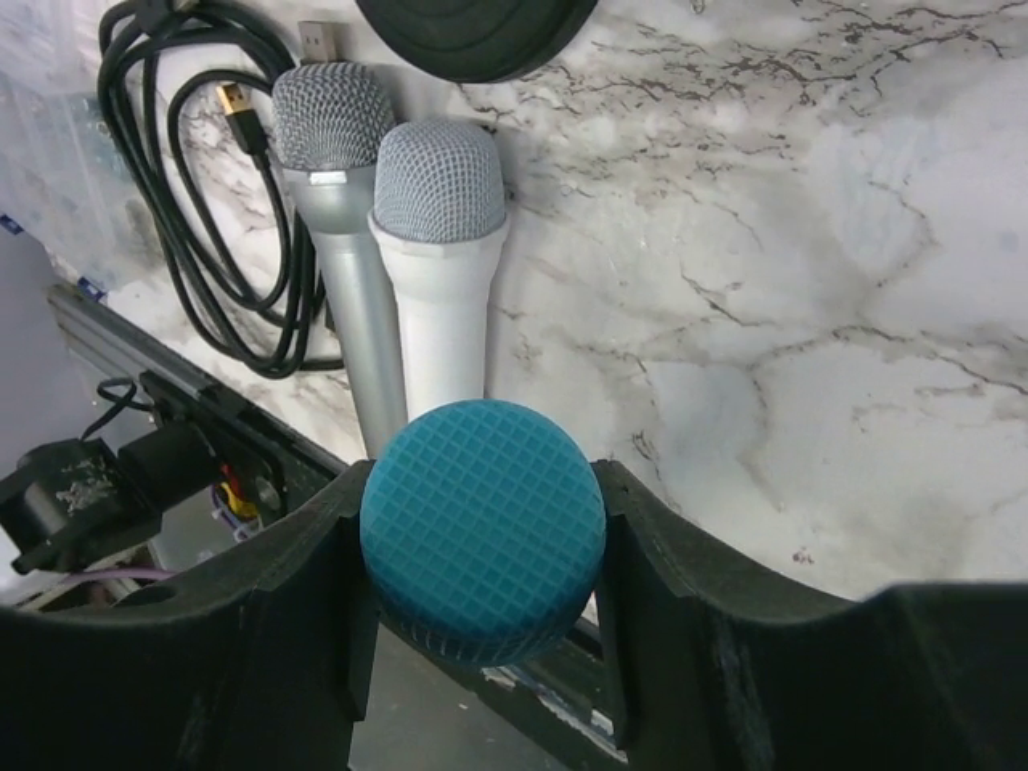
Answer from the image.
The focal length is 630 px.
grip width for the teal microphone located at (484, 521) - 1.4 inches
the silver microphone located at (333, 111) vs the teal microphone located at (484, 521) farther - the silver microphone
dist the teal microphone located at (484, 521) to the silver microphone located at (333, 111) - 7.1 inches
